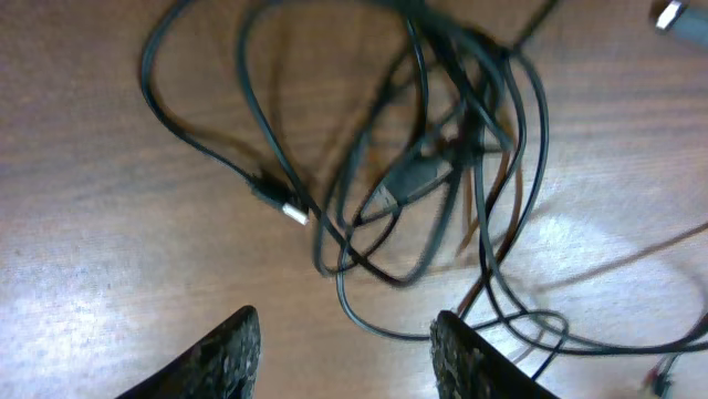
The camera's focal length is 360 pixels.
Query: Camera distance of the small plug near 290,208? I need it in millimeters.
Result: 173
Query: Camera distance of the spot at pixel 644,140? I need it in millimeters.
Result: 196
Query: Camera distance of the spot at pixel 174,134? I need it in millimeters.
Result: 161
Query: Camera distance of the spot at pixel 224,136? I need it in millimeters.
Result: 166
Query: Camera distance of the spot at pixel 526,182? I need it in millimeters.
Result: 196
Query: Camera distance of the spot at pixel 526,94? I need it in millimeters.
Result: 177
